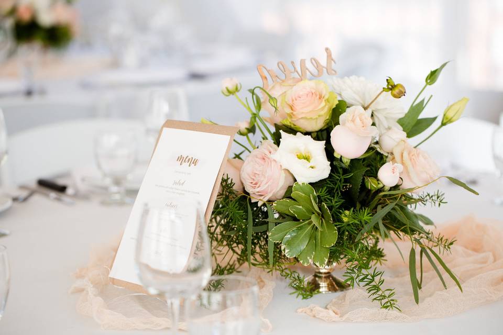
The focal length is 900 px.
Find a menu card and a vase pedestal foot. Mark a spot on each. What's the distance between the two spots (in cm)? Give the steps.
Menu card: at (177, 178), depth ≈ 124.8 cm
Vase pedestal foot: at (326, 281), depth ≈ 127.3 cm
Difference across the image ≈ 25.4 cm
Depth difference = 127.3 - 124.8 = 2.5 cm
Straight-line distance = √(difference across the image² + depth difference²) = √(25.4² + 2.5²) = 25.5 cm
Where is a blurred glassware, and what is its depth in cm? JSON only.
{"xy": [116, 162], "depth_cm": 170.4}
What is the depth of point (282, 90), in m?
1.245
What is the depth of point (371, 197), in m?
1.234
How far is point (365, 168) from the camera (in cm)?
120.0
